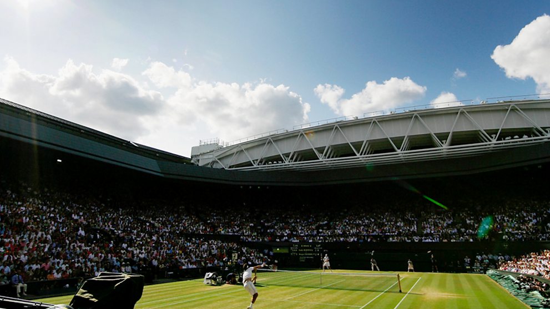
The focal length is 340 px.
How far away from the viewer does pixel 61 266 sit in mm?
23082

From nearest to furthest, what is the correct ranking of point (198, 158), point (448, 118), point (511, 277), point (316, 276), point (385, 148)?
1. point (511, 277)
2. point (316, 276)
3. point (448, 118)
4. point (385, 148)
5. point (198, 158)

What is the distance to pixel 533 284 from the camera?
19259 millimetres

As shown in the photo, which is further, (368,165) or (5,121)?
(368,165)

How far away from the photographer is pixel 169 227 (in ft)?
133

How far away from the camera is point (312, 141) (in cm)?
4471

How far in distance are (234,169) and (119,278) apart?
135 ft

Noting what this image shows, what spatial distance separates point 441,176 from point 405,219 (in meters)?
7.08

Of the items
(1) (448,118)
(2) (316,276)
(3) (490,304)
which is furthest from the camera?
(1) (448,118)

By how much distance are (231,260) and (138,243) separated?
10193 millimetres

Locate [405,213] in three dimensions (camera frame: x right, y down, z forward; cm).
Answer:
(1731, 786, 4532)

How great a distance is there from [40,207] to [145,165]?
1086 centimetres

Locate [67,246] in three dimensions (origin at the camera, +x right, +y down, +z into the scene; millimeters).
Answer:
(-15745, 6946, 25655)

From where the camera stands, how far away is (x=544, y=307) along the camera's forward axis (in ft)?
48.7

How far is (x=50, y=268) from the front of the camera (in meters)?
22.5

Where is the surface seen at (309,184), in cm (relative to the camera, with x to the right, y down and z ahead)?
(476, 410, 4660)

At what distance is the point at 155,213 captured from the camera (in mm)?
41845

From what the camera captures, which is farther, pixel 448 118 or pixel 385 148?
pixel 385 148

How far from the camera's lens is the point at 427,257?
37178 millimetres

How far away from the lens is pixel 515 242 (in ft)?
108

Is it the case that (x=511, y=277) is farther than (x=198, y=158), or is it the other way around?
(x=198, y=158)

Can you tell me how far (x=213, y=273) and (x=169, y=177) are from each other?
1908 centimetres

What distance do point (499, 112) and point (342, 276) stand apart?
83.0 feet
